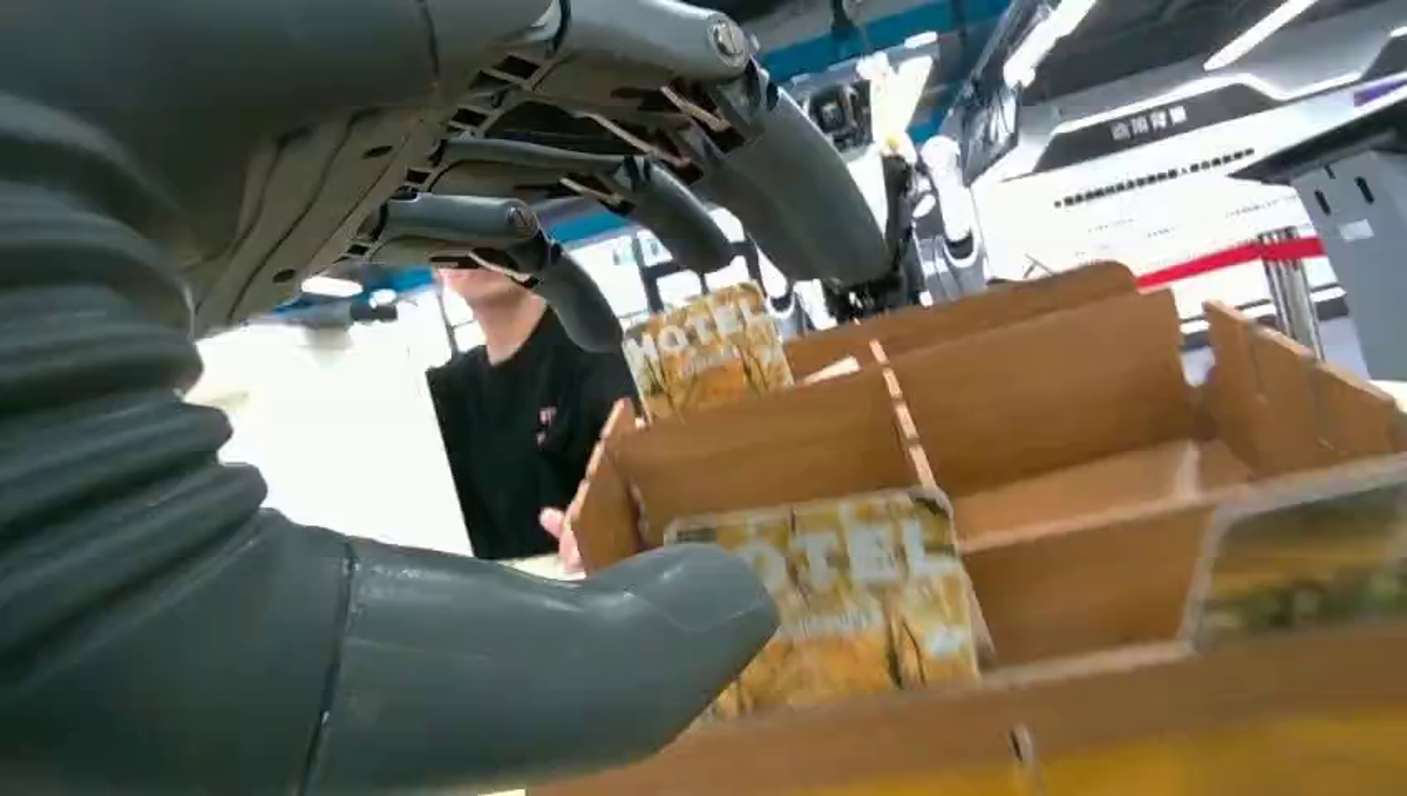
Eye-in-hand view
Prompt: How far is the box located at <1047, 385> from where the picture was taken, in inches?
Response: 9.9 in

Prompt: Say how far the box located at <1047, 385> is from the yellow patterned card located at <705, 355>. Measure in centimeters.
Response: 12.0 cm

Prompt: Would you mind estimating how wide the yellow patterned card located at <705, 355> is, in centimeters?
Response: 3.8 cm

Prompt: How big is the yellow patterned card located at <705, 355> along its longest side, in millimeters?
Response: 54 mm

